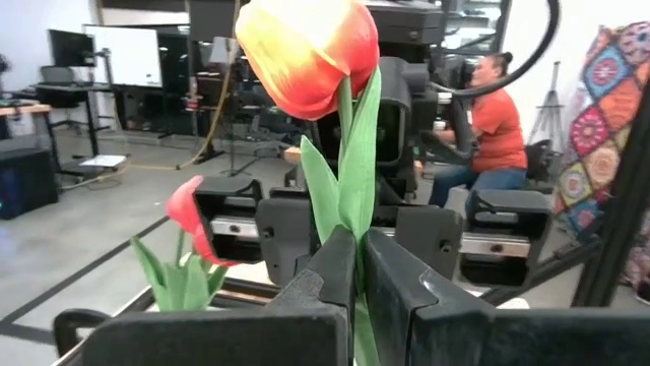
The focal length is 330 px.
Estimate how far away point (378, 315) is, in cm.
8.2
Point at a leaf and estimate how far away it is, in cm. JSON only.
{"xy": [149, 263], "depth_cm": 28.2}
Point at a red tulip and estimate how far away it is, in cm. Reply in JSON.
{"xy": [181, 204], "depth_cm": 26.2}
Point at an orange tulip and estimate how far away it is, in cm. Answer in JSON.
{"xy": [308, 39], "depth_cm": 8.7}
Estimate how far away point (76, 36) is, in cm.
318.0
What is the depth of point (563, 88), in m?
3.624
